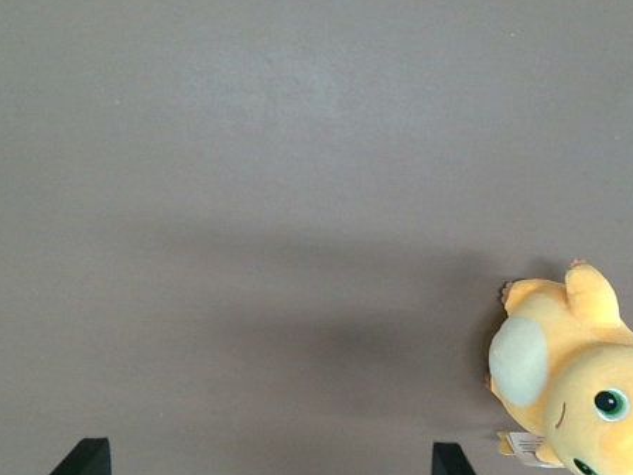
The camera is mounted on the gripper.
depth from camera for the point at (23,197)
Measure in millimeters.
It's roughly 562 millimeters from the lens.
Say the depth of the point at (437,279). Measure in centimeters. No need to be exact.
58 centimeters.
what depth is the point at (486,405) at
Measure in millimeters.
Around 623 millimeters.
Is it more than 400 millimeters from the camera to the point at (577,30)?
Yes.
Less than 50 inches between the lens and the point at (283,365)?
Yes.
